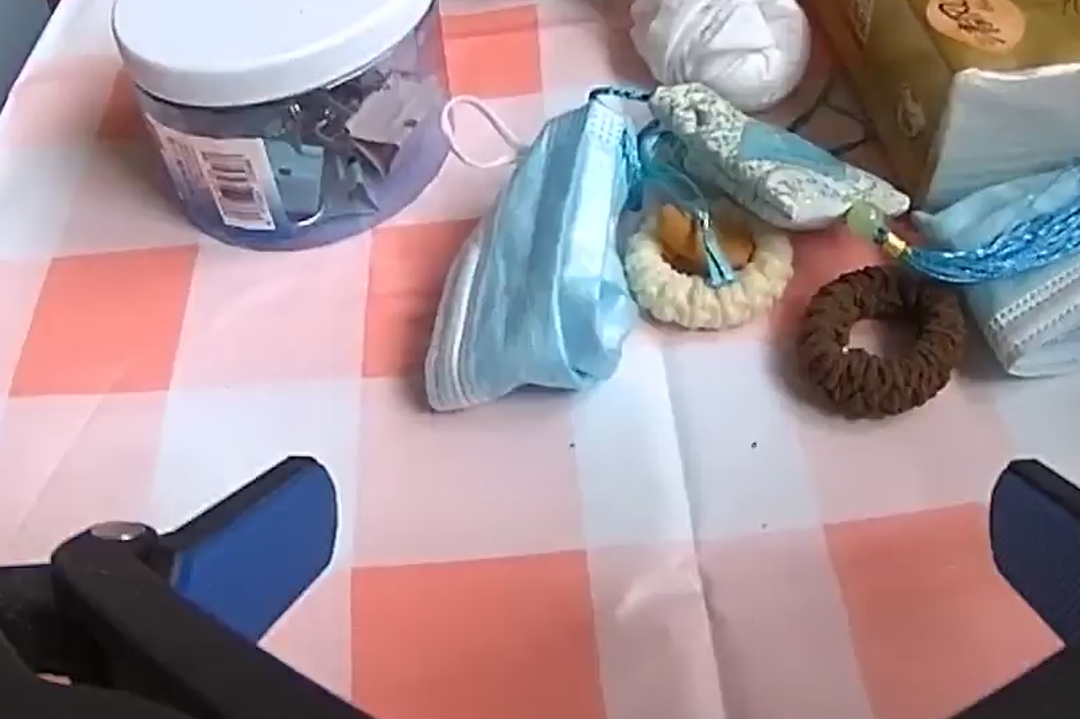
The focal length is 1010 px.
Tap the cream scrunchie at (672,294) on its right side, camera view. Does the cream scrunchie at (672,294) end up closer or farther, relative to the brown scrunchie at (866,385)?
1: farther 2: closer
1: farther
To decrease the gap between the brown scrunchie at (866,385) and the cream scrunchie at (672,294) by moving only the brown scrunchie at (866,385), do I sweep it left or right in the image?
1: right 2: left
2: left
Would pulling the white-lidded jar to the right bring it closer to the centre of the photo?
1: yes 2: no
1: yes
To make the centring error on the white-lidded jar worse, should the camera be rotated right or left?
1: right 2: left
1: right
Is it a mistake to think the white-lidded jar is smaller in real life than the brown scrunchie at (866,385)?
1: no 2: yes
2: yes
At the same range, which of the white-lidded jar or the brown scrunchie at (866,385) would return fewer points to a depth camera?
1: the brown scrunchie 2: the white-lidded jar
1: the brown scrunchie
